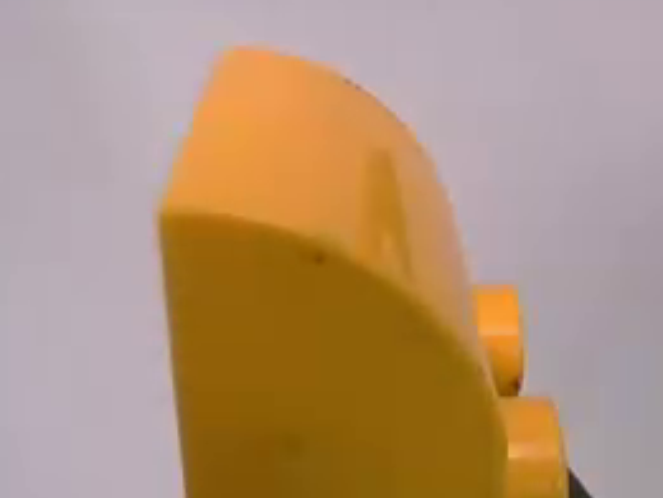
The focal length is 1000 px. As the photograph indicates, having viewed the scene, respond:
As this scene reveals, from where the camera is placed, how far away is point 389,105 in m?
0.357

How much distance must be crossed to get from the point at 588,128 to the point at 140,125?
0.526ft

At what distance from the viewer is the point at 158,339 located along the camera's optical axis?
1.030 ft

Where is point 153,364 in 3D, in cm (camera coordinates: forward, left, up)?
(31.0, 5.4, -3.5)

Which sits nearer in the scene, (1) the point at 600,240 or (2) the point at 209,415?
(2) the point at 209,415

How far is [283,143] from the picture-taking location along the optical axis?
0.221ft

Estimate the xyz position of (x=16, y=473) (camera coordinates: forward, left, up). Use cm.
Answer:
(29.4, 9.0, -6.4)

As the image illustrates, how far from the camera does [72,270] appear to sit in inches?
12.97

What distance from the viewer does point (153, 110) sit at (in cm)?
36.3

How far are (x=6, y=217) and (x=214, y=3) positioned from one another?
0.118 m

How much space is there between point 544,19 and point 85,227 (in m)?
0.188

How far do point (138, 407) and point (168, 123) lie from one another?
0.356ft

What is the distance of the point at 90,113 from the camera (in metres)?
0.365

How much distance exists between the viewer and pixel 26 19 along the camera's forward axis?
394mm

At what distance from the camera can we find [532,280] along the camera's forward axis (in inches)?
12.44

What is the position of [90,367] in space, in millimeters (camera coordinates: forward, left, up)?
(311, 73, -35)

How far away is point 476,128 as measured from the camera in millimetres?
349
